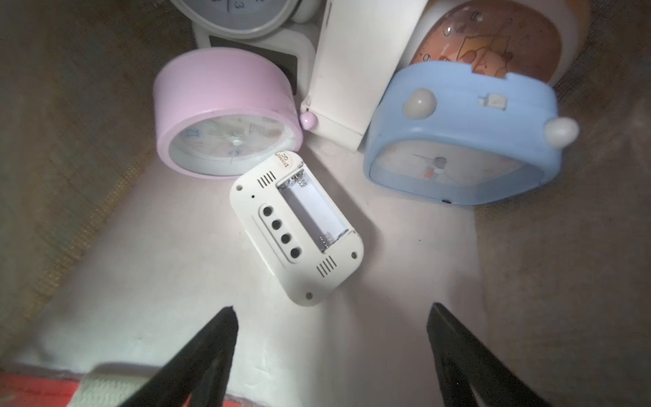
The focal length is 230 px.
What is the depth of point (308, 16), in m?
0.143
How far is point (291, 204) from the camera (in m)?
0.154
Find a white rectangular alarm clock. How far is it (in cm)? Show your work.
Location: (295, 229)
Edge pixels: (254, 167), (338, 286)
Size in the image = √((338 − 254)² + (286 − 167)²) = 146 px
Actual size ≈ 8.8 cm
Distance = focal length × actual size / size in the image = 230 × 8.8 / 146 = 13.9 cm
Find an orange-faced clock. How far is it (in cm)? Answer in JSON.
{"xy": [492, 38], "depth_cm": 11.7}
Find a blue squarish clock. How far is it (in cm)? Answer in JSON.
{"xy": [461, 140], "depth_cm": 10.1}
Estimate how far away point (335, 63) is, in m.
0.137
